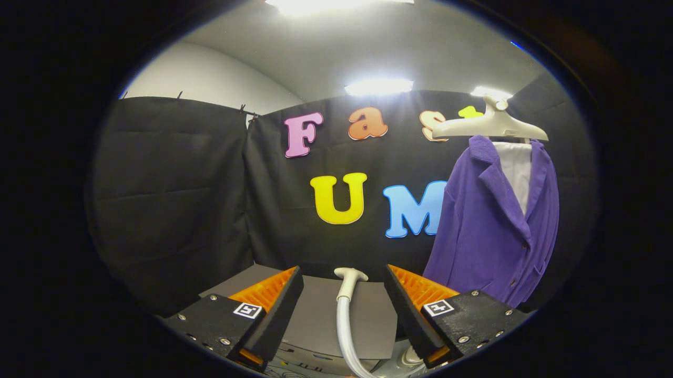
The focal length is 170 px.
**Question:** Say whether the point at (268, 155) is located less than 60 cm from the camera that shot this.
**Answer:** no

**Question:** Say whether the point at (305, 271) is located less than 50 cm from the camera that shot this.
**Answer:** no

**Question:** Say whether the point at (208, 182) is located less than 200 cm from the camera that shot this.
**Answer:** yes

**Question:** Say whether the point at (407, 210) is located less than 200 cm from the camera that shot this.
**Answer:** yes

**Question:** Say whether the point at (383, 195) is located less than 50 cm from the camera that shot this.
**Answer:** no

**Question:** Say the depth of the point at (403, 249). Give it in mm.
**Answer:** 872 mm

